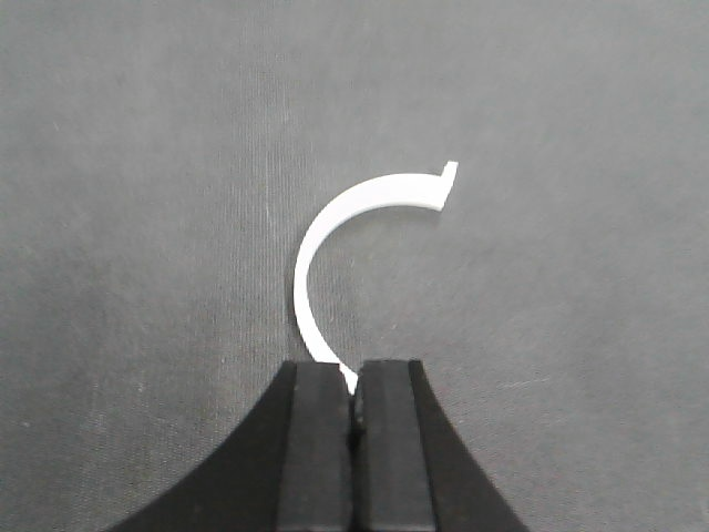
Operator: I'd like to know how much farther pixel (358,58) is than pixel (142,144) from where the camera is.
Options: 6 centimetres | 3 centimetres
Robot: 6 centimetres
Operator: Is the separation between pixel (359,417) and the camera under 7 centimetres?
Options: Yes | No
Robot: No
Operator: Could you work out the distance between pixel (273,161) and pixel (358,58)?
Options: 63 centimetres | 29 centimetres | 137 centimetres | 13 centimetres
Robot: 13 centimetres
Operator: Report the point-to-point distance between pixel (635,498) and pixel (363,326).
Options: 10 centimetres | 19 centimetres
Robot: 19 centimetres
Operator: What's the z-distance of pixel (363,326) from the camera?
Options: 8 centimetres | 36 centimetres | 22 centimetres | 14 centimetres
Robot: 36 centimetres
